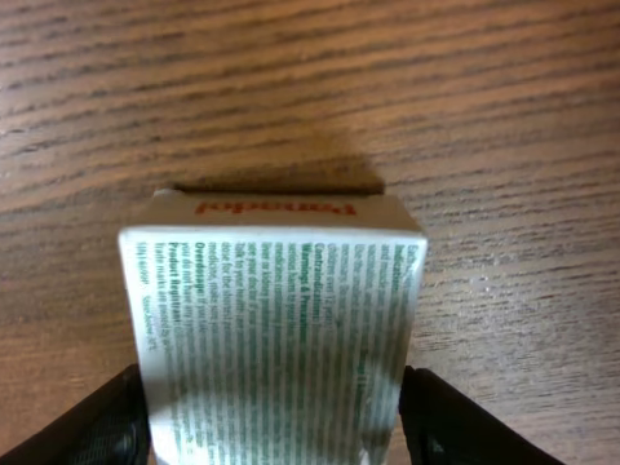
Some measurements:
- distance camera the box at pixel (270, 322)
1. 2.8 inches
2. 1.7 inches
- 1
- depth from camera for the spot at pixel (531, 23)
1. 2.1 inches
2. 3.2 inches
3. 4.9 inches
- 2
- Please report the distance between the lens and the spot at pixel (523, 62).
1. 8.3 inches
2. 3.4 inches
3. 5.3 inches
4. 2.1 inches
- 2
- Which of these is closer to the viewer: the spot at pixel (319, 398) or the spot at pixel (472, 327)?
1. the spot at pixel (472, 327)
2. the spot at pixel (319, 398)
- 2
